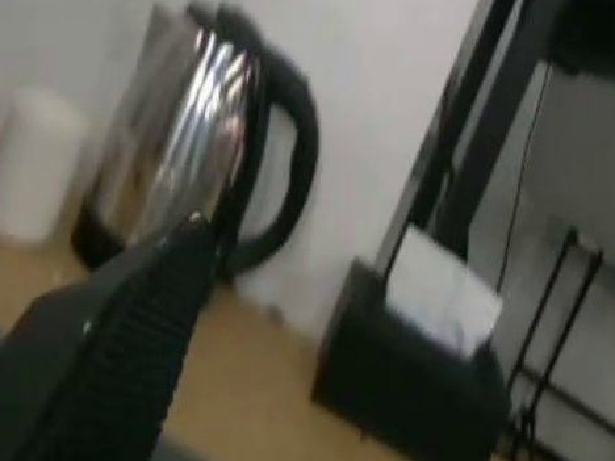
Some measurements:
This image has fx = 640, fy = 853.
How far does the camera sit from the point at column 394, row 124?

77.2 centimeters

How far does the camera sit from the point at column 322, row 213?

80.7 centimeters

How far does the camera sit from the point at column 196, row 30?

65.0 centimeters

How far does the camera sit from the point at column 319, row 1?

76.7 centimeters

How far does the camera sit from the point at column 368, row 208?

80.1 centimeters

